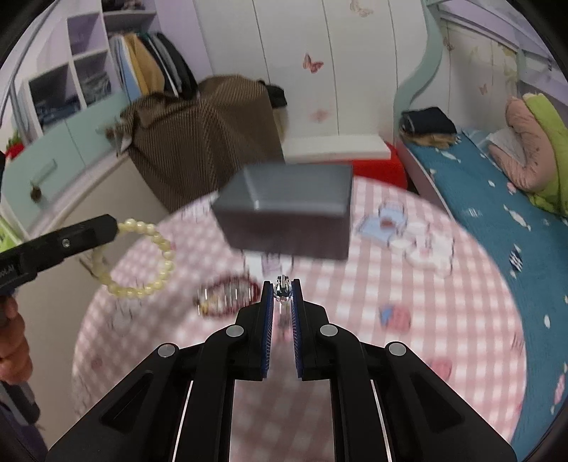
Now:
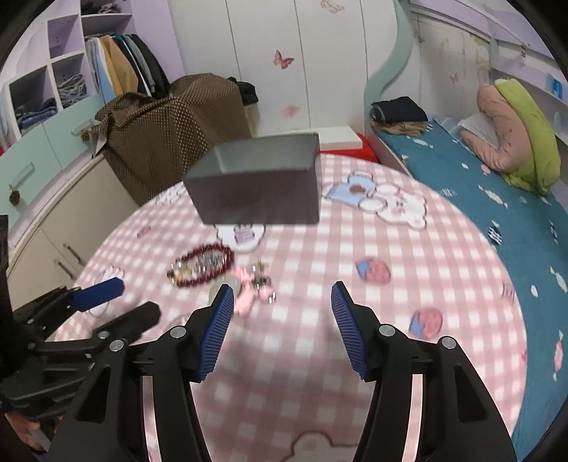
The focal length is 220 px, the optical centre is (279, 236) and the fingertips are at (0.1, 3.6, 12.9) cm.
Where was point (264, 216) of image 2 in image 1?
[293, 248]
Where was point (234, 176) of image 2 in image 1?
[266, 210]
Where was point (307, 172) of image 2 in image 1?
[343, 214]
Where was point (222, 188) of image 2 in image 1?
[253, 222]
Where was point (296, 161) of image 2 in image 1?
[331, 202]
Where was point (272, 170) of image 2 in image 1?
[306, 211]
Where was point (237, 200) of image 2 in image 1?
[267, 231]
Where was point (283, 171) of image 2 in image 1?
[318, 211]
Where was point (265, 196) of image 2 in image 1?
[295, 228]
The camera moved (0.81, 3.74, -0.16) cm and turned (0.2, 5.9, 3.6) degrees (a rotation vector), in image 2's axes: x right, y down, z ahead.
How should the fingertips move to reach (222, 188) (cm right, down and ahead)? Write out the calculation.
In image 1: (253, 222)
Lens distortion: small
With the camera's turn undone = (253, 222) rotated by (-0.2, -5.9, -3.6) degrees = (229, 225)
Parallax in y = 225 - 188 = 37 px
Pixels from centre = 225 - 236 = -11 px
Depth = (focal length * move down - pixels from centre * move ahead) / parallax = (220 * 3.74 - (-11) * (-0.16)) / 37 = (822.8 - 1.76) / 37 = 821.04 / 37 = 22.2 cm
Right of the camera ~ -6.0 cm
Down from the camera ~ -5.0 cm
Offset = (right, down, depth) - fingertips = (-6.0, -5.0, 22.2) - (0.1, 3.6, 12.9) = (-6.1, -8.6, 9.3) cm
Between the fingers? no
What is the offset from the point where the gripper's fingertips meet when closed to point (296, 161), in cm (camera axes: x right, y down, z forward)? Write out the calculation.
In image 1: (331, 202)
Lens distortion: too large to triangulate
Depth by eye ~ 27.9 cm
Right of the camera ~ 2.3 cm
Down from the camera ~ -9.9 cm
Offset = (right, down, depth) - fingertips = (2.3, -9.9, 27.9) - (0.1, 3.6, 12.9) = (2.2, -13.5, 15.0) cm
Between the fingers? no
